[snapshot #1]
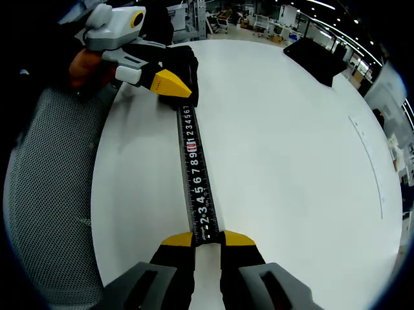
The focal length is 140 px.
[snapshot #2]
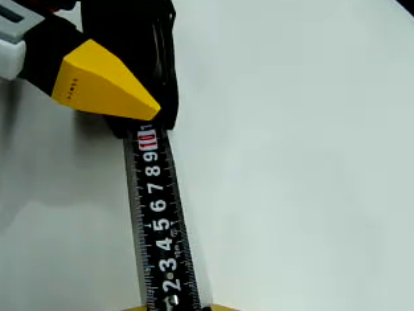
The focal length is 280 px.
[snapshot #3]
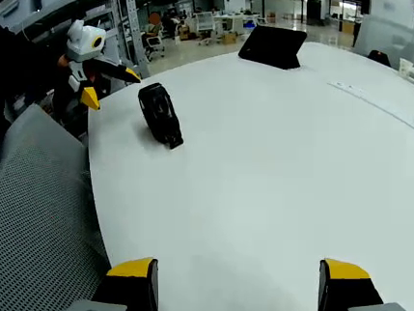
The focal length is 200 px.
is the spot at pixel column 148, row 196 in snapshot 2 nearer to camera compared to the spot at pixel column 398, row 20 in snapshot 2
yes
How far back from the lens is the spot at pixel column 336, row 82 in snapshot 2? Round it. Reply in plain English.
Depth: 20 cm.
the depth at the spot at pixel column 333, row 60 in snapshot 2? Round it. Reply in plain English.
Looks like 21 cm.
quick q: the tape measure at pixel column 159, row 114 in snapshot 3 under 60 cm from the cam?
yes
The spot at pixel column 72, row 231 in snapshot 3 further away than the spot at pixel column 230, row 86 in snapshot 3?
no
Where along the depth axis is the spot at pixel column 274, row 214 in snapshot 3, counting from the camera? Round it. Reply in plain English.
20 cm from the camera.
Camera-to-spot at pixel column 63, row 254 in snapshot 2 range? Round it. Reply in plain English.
I'd estimate 13 cm.
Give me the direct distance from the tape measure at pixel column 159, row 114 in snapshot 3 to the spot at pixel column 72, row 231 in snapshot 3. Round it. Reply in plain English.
Close to 22 cm.
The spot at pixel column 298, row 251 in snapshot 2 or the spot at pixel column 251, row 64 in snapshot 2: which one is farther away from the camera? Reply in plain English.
The farther one is the spot at pixel column 251, row 64 in snapshot 2.
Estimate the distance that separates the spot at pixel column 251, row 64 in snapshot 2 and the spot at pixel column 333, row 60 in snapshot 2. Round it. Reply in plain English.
Looks like 8 cm.
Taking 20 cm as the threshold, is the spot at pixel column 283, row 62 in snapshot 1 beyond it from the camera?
yes
